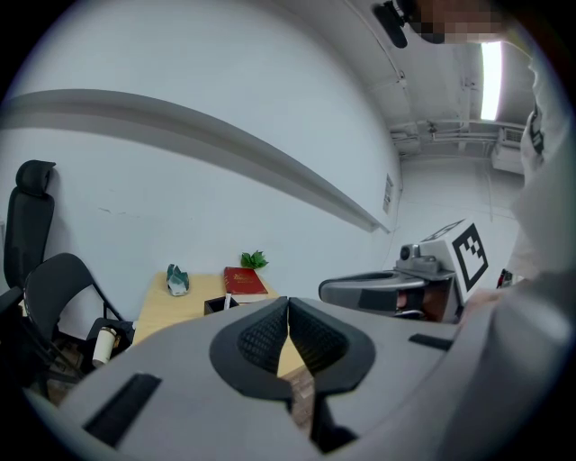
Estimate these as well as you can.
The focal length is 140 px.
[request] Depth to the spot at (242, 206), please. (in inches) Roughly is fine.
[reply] The z-distance from the camera to the spot at (242, 206) is 30 in.
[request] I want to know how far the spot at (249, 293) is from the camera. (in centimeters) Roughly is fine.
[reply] The distance from the camera to the spot at (249, 293) is 57 cm.
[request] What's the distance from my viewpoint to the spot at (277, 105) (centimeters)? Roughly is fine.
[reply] The camera sees the spot at (277, 105) at a depth of 58 cm.
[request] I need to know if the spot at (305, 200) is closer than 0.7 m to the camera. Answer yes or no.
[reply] No.
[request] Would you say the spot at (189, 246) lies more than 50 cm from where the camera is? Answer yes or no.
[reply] Yes.
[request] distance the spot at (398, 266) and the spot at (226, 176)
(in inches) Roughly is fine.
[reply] Going straight from the spot at (398, 266) to the spot at (226, 176) covers 31 in.
